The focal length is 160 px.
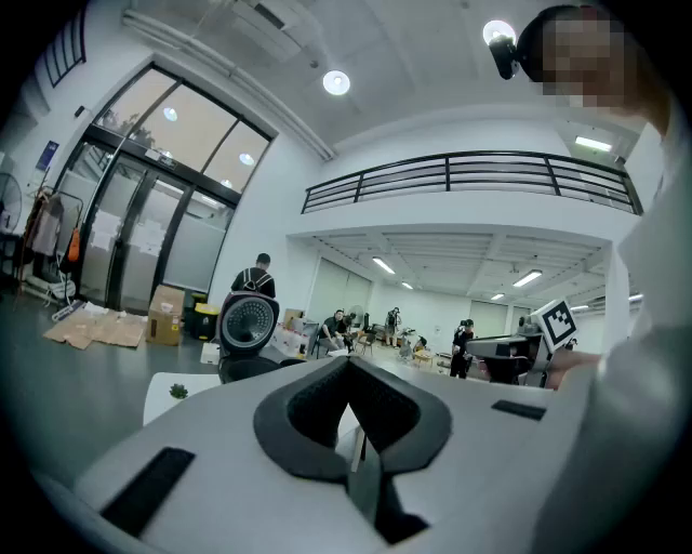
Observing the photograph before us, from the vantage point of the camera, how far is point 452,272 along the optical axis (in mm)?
3917

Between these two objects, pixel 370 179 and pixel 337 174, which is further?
pixel 337 174

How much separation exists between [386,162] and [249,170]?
2.864 meters

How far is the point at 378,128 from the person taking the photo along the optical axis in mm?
2776

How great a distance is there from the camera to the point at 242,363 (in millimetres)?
563

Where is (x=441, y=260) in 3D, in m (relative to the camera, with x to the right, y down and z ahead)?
(2.144, -0.377, 3.384)

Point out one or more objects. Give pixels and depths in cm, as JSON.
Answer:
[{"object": "lid", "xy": [250, 322], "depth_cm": 63.1}]

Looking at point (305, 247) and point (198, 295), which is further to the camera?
point (305, 247)

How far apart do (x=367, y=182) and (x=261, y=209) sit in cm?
219.2

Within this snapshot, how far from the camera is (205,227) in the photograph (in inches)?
95.11

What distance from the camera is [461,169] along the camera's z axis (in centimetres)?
179.4

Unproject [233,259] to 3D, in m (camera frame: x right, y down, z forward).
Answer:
(-2.173, -0.339, 2.745)

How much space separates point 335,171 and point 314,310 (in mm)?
3664

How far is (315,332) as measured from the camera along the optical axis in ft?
12.330

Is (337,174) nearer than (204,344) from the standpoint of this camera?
No

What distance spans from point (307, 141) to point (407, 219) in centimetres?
346.7

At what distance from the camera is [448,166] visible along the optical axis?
187.6 centimetres

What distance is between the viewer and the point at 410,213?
1922 millimetres
